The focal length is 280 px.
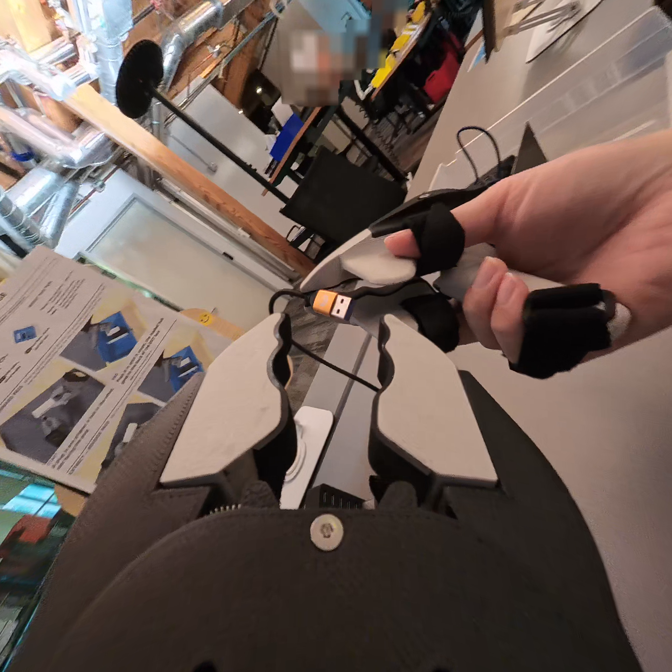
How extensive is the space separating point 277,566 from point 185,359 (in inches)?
19.25

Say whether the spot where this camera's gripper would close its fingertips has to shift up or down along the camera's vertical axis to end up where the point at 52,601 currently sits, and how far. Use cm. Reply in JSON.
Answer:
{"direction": "down", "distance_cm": 5.2}

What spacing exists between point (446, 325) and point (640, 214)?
3.31 inches

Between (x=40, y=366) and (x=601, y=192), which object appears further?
(x=40, y=366)

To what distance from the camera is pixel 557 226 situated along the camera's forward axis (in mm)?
122

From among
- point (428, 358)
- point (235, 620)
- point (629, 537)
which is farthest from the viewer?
point (629, 537)

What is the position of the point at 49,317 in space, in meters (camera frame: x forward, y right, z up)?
(0.430, -0.437, 0.028)

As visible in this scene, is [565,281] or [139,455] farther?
[565,281]

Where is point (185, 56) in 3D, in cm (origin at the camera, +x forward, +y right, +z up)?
(419.2, -223.5, 415.5)

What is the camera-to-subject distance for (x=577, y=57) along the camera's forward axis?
60.7cm

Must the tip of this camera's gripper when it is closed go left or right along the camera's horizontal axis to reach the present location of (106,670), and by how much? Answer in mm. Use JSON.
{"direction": "left", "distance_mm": 30}

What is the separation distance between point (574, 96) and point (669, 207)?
470 mm

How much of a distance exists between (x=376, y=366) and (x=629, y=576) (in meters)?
0.381

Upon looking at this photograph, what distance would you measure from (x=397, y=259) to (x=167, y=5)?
515.8 cm

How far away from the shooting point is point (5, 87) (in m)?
2.325

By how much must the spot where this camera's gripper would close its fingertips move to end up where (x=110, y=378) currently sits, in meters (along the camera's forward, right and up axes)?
(0.292, -0.348, -0.074)

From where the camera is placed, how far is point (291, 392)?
261.0 centimetres

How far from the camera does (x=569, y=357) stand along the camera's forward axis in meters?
0.112

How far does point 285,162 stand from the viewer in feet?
7.387

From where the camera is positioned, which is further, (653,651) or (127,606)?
(653,651)

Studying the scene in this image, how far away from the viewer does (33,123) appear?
232.2 centimetres

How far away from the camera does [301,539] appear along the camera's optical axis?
4.9 cm

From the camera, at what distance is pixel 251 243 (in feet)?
15.634

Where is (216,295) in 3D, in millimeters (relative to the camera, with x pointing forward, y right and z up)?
(4006, -1698, 579)

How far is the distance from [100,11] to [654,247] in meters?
3.446

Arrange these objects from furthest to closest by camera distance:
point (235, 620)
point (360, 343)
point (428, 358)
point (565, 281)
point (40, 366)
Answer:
point (360, 343) → point (40, 366) → point (565, 281) → point (428, 358) → point (235, 620)

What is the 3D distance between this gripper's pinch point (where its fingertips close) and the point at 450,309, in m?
0.069
